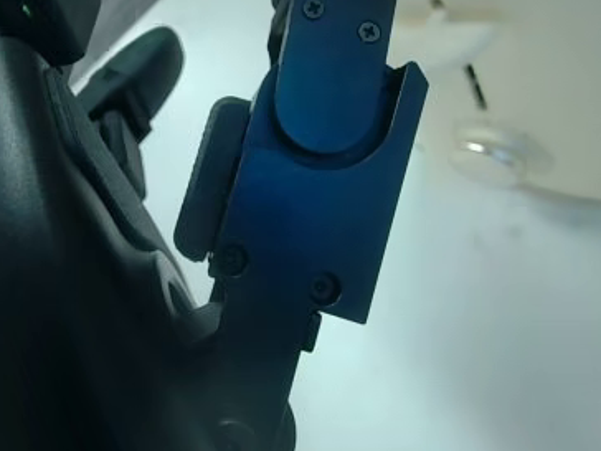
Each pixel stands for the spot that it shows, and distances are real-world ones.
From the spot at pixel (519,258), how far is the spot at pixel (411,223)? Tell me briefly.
Roughly 4.7 centimeters in a straight line.
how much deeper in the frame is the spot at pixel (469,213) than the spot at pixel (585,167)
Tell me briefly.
4.5 centimeters.
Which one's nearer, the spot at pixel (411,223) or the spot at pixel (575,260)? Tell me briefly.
Pretty sure it's the spot at pixel (575,260).
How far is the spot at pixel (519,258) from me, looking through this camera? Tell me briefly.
22.3 centimeters.
